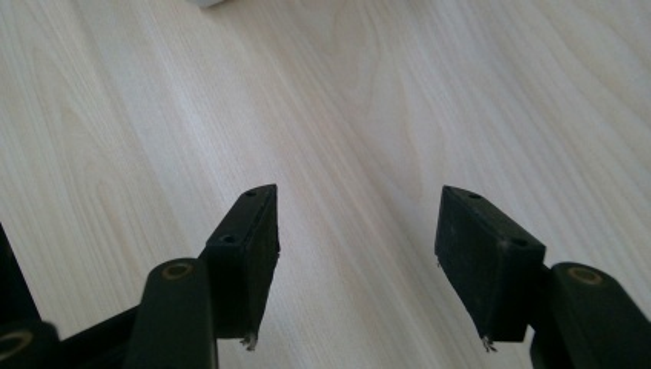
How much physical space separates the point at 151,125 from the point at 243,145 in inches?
2.30

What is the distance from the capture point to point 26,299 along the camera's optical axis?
0.682 feet

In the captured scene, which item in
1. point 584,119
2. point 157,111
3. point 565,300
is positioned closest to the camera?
point 565,300

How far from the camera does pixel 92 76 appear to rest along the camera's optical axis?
20.3 centimetres

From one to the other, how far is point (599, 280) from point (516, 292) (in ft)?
0.05

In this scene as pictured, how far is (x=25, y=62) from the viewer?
0.21m

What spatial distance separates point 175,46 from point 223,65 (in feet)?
0.10

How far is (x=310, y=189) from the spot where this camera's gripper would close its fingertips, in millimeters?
79

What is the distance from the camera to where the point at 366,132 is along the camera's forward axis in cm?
18.7

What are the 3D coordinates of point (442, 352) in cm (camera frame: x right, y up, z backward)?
(6.5, -9.3, -18.2)

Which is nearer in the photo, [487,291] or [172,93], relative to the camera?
[487,291]

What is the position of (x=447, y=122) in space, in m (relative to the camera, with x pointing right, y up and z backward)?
(0.067, 0.034, -0.183)

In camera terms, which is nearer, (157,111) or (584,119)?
(584,119)

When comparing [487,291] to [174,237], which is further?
[174,237]

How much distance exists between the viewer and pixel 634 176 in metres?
0.17

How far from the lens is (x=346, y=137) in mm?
188

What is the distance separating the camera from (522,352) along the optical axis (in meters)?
0.18

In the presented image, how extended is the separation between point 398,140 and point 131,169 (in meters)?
0.16

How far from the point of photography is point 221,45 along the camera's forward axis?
0.20m

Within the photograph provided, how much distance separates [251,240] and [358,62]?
0.14 meters

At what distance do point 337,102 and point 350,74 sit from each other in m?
0.02

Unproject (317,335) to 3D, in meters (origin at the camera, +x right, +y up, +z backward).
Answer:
(-0.004, -0.086, -0.188)

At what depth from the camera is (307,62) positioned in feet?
0.62

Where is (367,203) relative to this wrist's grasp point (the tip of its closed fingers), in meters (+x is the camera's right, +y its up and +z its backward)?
(0.015, -0.004, -0.074)

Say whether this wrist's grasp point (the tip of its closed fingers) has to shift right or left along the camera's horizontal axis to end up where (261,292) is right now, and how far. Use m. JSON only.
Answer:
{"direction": "left", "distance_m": 0.024}

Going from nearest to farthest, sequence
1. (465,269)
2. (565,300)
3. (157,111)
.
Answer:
1. (565,300)
2. (465,269)
3. (157,111)

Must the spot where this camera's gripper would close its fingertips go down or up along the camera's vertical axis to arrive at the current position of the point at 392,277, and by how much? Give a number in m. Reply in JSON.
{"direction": "down", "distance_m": 0.045}
